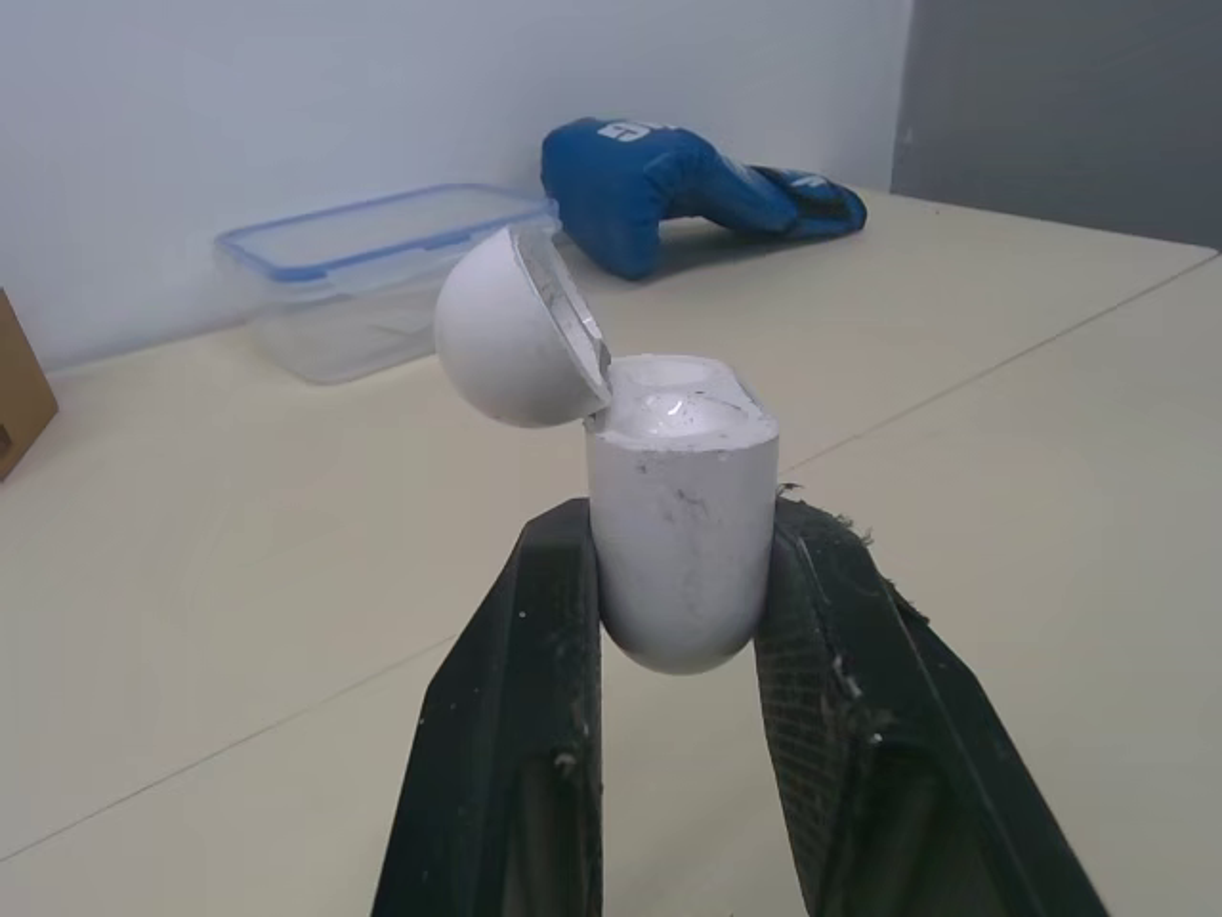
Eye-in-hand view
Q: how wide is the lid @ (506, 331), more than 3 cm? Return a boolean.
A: false
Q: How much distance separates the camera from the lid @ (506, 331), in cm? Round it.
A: Maybe 7 cm.
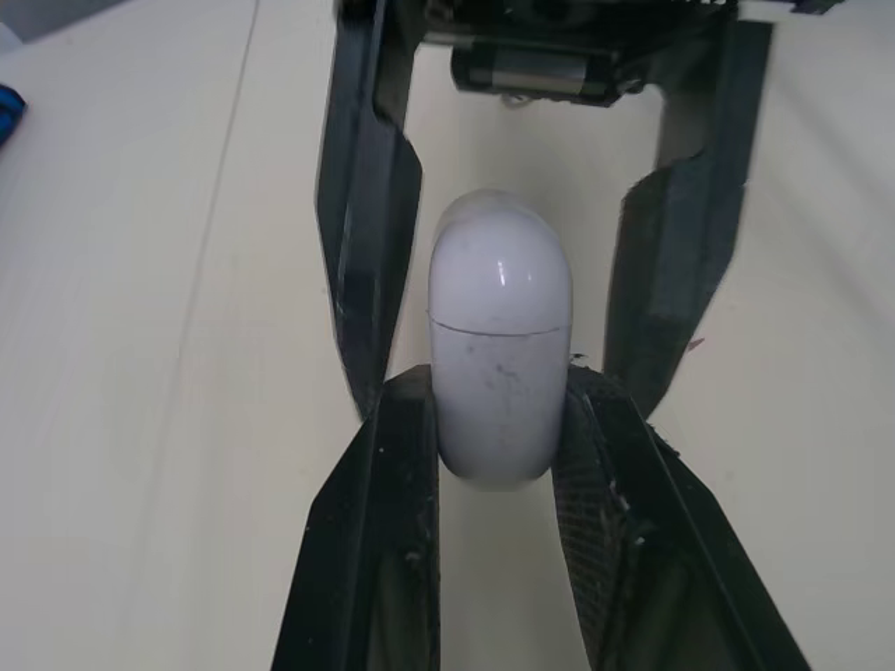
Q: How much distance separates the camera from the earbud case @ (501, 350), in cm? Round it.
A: Maybe 7 cm.
